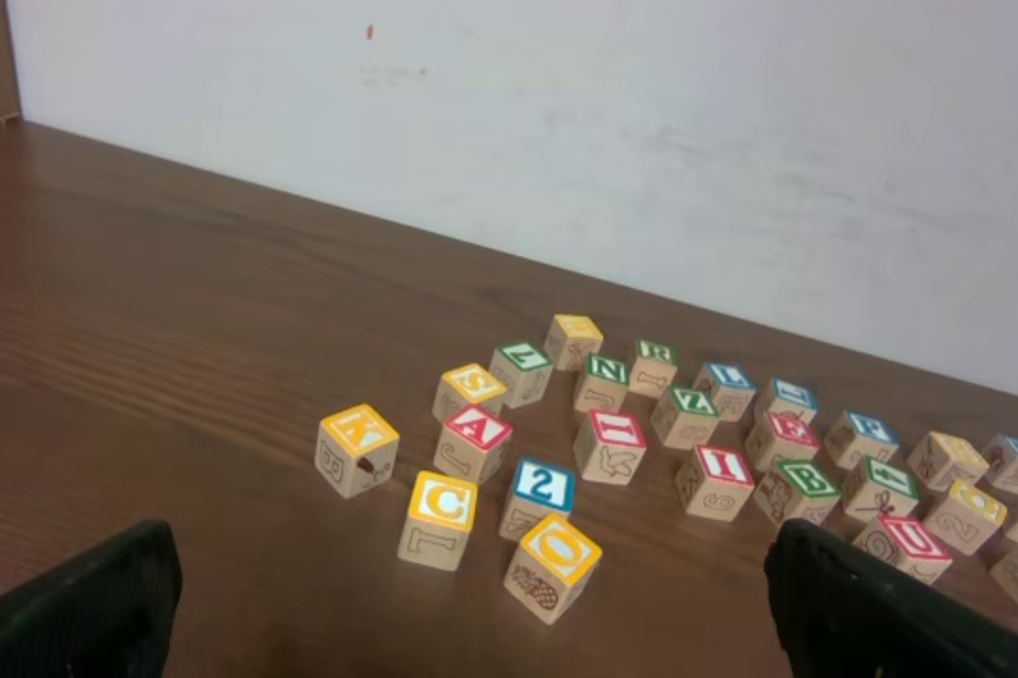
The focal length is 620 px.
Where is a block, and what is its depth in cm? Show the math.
Pixel: (558, 556)
Opposite edges: (522, 602), (579, 531)
Size in pixels = √((579 − 522)² + (602 − 531)²) = 91 px
Real size ≈ 4.1 cm
Depth = focal length × real size ÷ size in pixels = 620 × 4.1 ÷ 91 = 27.9 cm
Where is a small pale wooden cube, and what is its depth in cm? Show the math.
Pixel: (713, 479)
Opposite edges: (678, 475), (753, 491)
Size in pixels = √((753 − 678)² + (491 − 475)²) = 77 px
Real size ≈ 4.2 cm
Depth = focal length × real size ÷ size in pixels = 620 × 4.2 ÷ 77 = 33.8 cm
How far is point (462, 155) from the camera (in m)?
0.583
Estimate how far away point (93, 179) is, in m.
0.548
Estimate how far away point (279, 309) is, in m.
0.439
